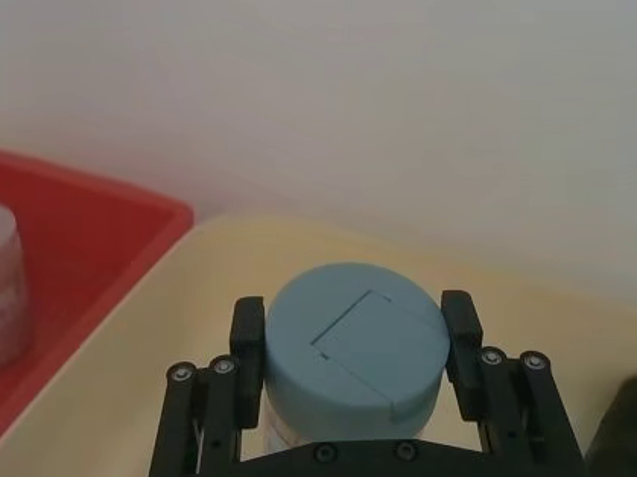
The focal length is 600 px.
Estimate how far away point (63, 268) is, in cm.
40.4
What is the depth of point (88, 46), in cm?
43.9
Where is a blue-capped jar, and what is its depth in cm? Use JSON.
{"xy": [356, 348], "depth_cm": 15.2}
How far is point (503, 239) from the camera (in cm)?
38.5
